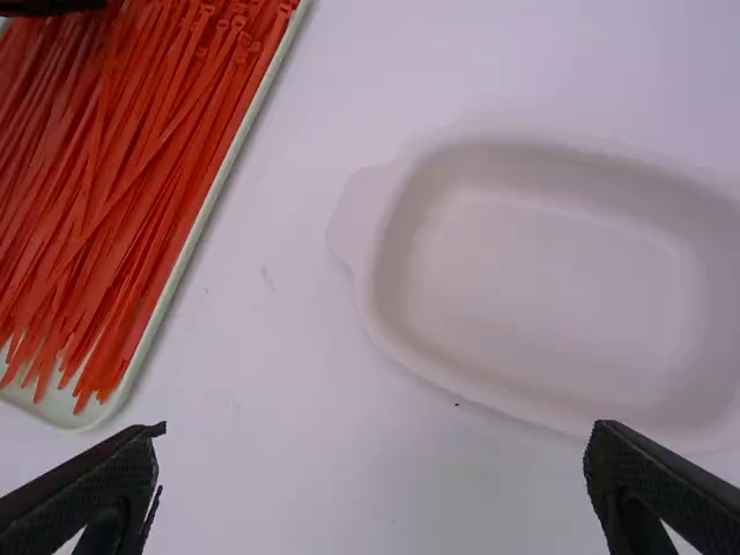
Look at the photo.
From where this photo was taken, how far away is the tray at (165, 295)? Roughly is fine.

Roughly 29 centimetres from the viewpoint.

Need depth of point (355, 221) from the camera. Roughly is fine.

Maybe 24 centimetres.

How far does the white dish at (545, 290) lie from the point of view of this shot? Roughly is fine.

Roughly 26 centimetres.

Okay, point (207, 433) versus point (60, 118): which one's closer to the camera?

Point (207, 433).

How far into the scene is point (627, 355), counting from the camera? Roughly is fine.

It's roughly 24 centimetres from the lens.

Kindly provide the distance between the white dish at (545, 290) and the tray at (165, 295). Roughly is fine.

Approximately 23 centimetres.

Point (332, 102) vs point (711, 327): is the first one farther from the camera?

yes

